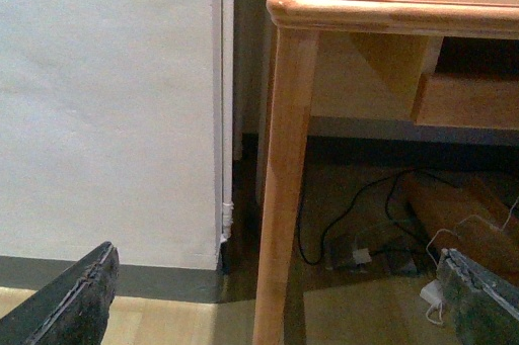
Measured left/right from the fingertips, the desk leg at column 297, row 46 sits four centimetres right.
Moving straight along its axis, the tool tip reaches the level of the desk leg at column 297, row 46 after twenty-nine centimetres.
